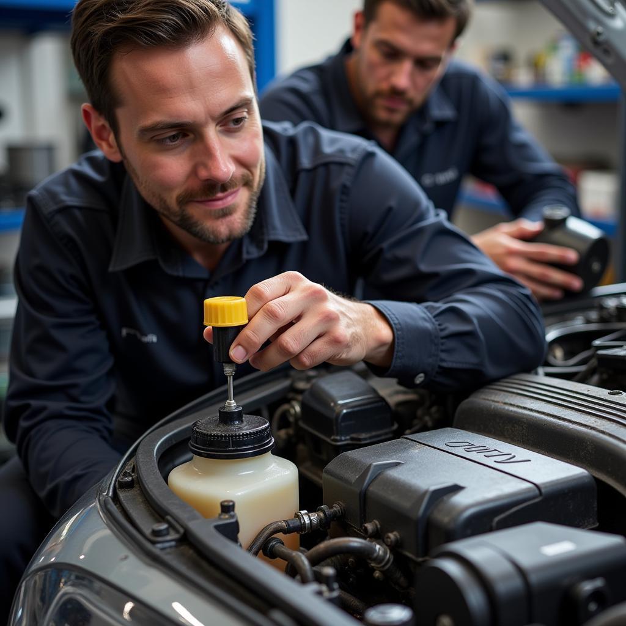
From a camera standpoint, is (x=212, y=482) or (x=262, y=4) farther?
(x=262, y=4)

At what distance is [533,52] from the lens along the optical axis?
157 inches

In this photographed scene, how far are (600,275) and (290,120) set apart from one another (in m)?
0.83

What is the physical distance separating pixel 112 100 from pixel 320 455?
1.91 feet

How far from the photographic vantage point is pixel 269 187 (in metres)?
1.28

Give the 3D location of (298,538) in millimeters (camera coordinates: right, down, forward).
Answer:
(-15, 220, 800)

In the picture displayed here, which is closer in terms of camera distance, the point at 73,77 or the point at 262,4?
the point at 262,4

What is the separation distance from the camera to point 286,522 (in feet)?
2.46

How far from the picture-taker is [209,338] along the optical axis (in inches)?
34.0

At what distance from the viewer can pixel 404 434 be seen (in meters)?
0.96

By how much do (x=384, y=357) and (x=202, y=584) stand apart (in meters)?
0.45

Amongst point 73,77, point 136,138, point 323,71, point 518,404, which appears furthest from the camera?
point 73,77

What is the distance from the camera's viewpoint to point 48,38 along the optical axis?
128 inches

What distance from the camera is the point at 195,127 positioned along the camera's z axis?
3.53 ft

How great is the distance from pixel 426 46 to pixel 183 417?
1.20m

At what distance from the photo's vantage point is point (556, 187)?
2109 millimetres

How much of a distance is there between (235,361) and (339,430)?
16cm

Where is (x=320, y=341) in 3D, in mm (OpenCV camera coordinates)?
(8, 31, 900)

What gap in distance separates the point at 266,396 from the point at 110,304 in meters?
0.36

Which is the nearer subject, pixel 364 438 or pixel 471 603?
pixel 471 603

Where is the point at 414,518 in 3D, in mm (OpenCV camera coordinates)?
(83, 169, 672)

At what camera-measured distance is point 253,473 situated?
0.78m

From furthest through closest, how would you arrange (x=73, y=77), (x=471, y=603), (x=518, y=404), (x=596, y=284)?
(x=73, y=77)
(x=596, y=284)
(x=518, y=404)
(x=471, y=603)
